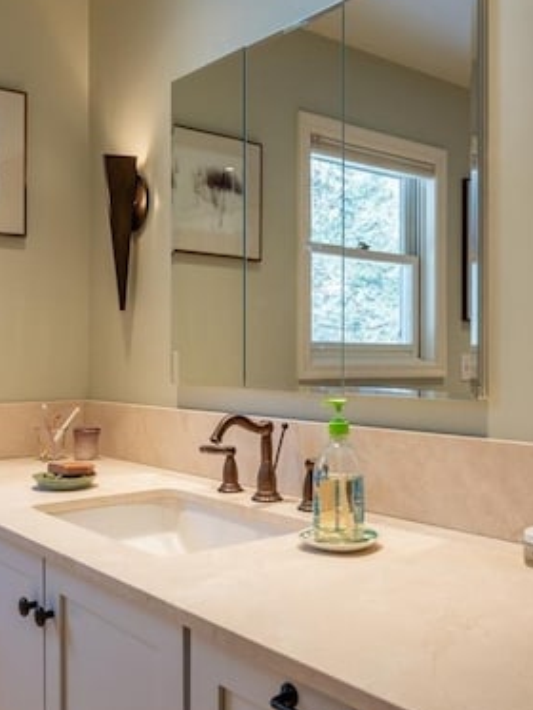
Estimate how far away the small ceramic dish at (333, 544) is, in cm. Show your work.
Endpoints: (299, 541), (378, 541)
Physical size ≈ 12.2 cm
Apparent size = 378 - 299 = 79 px
Focal length ≈ 770 px
Distance from the camera = focal length · physical size / apparent size = 770 · 12.2 / 79 = 118.9 cm
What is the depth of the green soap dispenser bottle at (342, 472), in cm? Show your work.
Endpoints: (339, 397), (338, 545)
Physical size ≈ 23.6 cm
Apparent size = √((339 - 338)² + (545 - 397)²) = 148 px
Distance from the camera = focal length · physical size / apparent size = 770 · 23.6 / 148 = 122.8 cm
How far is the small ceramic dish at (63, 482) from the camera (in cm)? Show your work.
Endpoints: (33, 480), (93, 485)
Physical size ≈ 13.6 cm
Apparent size = √((93 - 33)² + (485 - 480)²) = 60 px
Distance from the camera = focal length · physical size / apparent size = 770 · 13.6 / 60 = 174.5 cm
